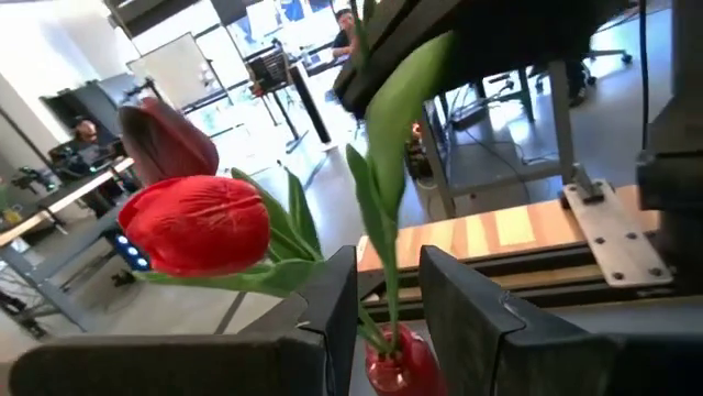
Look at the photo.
Depth order question: does the red tulip at pixel 198,226 come after point 623,97 going away from the camera? -> No
Find the distance between point 338,271 and the camera. Answer in meters. -> 0.08 m
Where along the depth axis is point 481,101, counting from the camera? Answer in meters. -> 2.85 m
